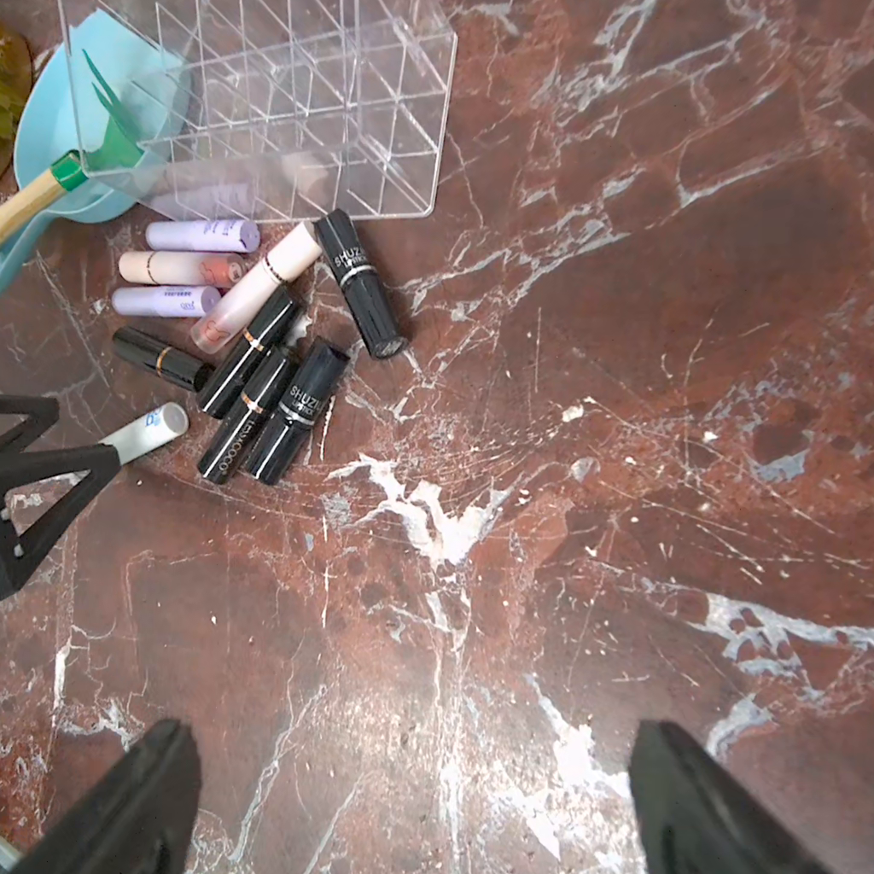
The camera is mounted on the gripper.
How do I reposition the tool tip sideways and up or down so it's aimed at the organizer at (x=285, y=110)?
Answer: Just 75 millimeters to the left and 86 millimeters up.
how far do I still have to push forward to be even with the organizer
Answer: 309 millimeters.
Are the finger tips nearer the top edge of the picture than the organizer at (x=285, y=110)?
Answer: No.
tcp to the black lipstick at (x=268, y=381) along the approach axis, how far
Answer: 215 millimeters ahead.
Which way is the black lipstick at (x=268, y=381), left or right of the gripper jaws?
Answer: Left.
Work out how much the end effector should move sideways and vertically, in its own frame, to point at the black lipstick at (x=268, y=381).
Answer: The sideways and vertical offset from the gripper's axis to the black lipstick at (x=268, y=381) is 77 millimeters to the left and 33 millimeters down.
